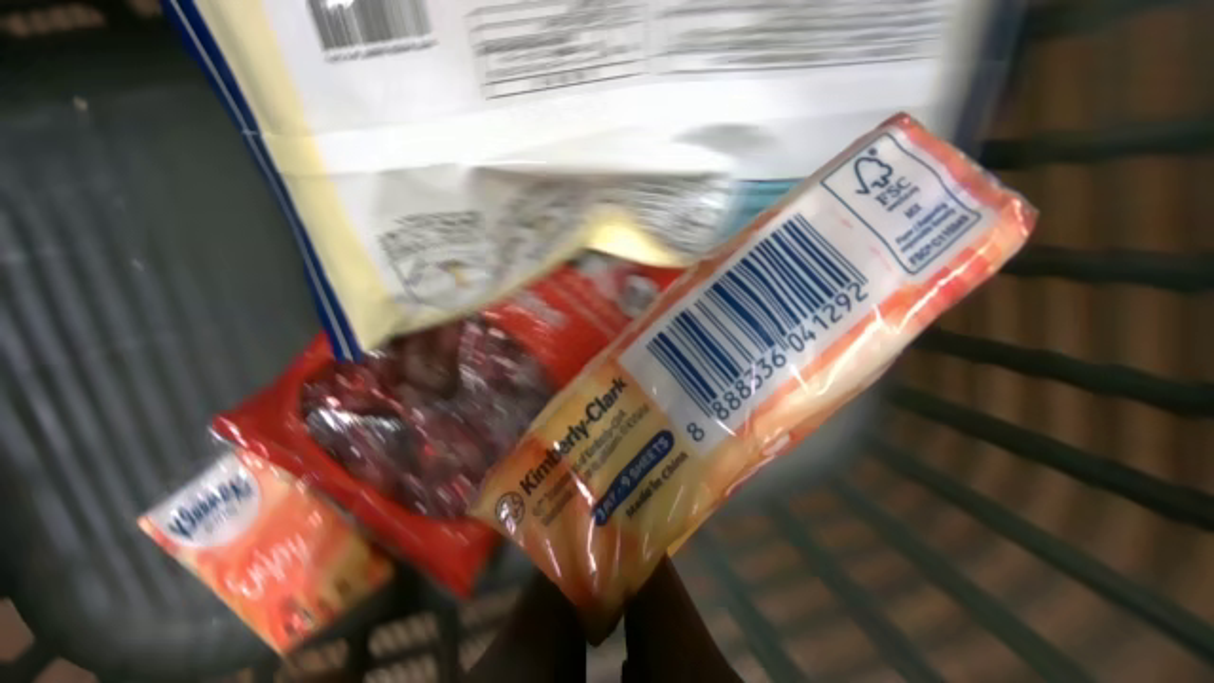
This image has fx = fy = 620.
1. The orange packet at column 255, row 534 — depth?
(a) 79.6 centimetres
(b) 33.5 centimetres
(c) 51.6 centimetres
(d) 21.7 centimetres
d
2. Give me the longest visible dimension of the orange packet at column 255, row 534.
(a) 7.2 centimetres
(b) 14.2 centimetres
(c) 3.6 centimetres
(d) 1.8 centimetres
a
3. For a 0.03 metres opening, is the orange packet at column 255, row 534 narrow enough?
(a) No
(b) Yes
a
